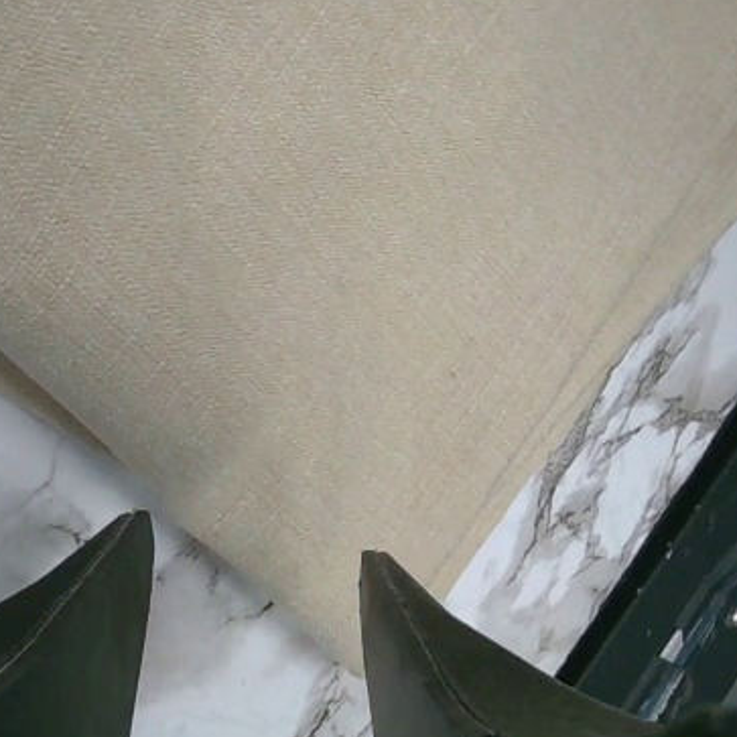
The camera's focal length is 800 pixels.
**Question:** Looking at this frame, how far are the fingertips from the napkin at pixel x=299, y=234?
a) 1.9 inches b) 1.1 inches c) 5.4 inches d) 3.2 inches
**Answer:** d) 3.2 inches

